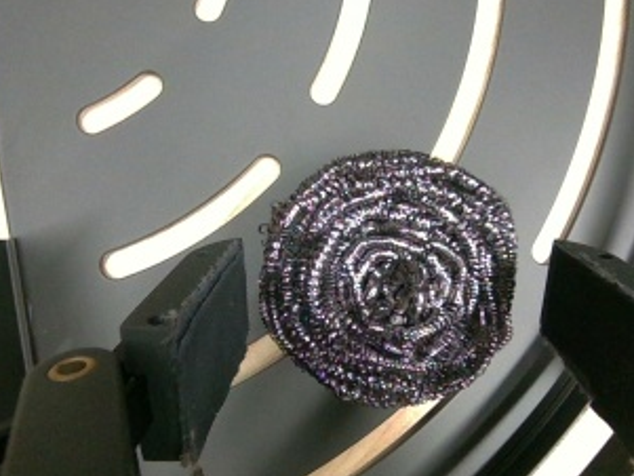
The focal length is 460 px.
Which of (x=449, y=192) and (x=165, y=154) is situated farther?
(x=165, y=154)

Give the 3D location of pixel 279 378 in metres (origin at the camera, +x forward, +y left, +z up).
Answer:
(0.132, 0.011, -0.040)

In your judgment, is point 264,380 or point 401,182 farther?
point 264,380

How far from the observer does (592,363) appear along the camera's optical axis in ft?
0.260

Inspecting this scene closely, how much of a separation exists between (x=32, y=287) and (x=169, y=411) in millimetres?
86

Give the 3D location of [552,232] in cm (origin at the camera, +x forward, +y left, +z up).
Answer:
(13.3, -7.2, 0.2)

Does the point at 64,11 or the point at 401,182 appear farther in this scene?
the point at 64,11

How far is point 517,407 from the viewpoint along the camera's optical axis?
13.1 centimetres

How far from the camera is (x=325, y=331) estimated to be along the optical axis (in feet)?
0.314

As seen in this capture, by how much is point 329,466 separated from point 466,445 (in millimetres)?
40

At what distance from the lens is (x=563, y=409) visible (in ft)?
0.428

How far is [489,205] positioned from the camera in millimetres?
95

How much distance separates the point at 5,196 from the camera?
13.4 centimetres

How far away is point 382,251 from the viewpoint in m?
0.093

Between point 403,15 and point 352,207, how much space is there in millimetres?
76

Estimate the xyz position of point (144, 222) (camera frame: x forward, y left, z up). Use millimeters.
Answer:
(134, 48, 4)

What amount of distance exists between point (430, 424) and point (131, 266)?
0.097 m

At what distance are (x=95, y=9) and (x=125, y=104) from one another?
2.9 cm

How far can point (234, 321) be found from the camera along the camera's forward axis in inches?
3.75

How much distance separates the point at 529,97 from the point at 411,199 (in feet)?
0.232

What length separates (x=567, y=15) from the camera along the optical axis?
137mm
